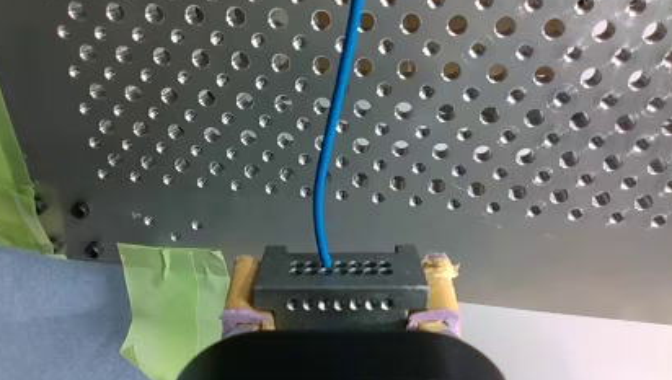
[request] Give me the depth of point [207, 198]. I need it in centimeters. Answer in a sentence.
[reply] Measured from the camera, point [207, 198] is 28.2 cm away.
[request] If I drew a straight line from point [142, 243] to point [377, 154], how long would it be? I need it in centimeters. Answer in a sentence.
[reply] The actual distance between point [142, 243] and point [377, 154] is close to 16.1 cm.
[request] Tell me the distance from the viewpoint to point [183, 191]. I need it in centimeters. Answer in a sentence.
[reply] Measured from the camera, point [183, 191] is 28.2 cm away.
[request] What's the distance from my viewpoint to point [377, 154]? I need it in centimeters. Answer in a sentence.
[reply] From where the picture was taken, point [377, 154] is about 25.1 cm away.
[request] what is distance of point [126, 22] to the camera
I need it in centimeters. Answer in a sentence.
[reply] Point [126, 22] sits 23.9 cm from the camera.
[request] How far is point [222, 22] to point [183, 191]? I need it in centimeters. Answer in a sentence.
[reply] The distance separating point [222, 22] and point [183, 191] is roughly 10.0 cm.
